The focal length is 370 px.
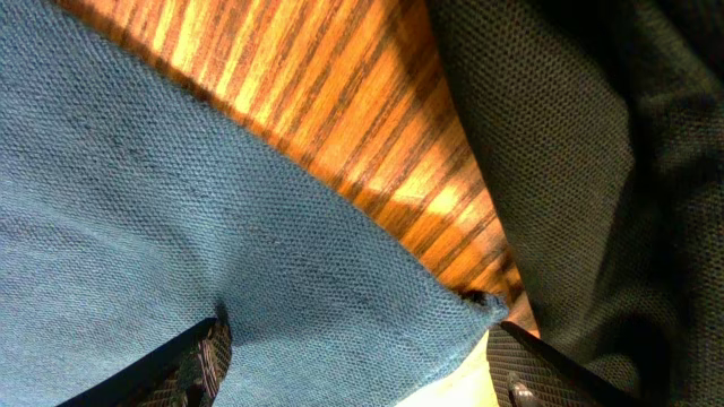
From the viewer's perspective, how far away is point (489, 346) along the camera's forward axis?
0.096 meters

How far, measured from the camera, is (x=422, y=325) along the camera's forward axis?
0.087 meters

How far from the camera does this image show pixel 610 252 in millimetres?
78

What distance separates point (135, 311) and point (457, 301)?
0.085 m

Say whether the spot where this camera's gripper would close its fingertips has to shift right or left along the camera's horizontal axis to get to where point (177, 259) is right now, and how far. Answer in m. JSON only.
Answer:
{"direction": "left", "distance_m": 0.044}

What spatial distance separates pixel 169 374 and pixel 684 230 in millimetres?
98

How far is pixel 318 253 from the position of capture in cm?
8.4

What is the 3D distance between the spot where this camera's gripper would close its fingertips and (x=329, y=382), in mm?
17

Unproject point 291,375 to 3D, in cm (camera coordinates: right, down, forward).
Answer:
(-1.9, 4.8, 10.1)

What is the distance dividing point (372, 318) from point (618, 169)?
0.061 metres

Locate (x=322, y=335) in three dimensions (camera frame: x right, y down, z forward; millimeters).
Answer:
(-9, 34, 92)

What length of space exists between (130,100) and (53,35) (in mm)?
16

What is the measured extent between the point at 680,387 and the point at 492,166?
59 mm

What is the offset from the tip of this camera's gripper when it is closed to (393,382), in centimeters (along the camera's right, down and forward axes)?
(0.9, 1.2, 0.1)

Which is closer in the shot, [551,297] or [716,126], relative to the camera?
[716,126]

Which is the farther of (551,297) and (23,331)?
(23,331)

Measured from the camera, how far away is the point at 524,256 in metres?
0.078

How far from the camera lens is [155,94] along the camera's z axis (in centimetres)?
7.1

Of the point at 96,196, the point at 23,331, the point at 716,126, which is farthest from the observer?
the point at 23,331

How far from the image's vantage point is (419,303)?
0.282 feet

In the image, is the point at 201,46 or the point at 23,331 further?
the point at 23,331

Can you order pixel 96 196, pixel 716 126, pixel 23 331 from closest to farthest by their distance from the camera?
pixel 716 126
pixel 96 196
pixel 23 331

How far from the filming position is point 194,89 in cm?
7.2

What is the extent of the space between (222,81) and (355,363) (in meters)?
0.074

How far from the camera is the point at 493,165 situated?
68mm

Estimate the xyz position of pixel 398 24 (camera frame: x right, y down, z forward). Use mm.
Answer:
(7, -31, 64)
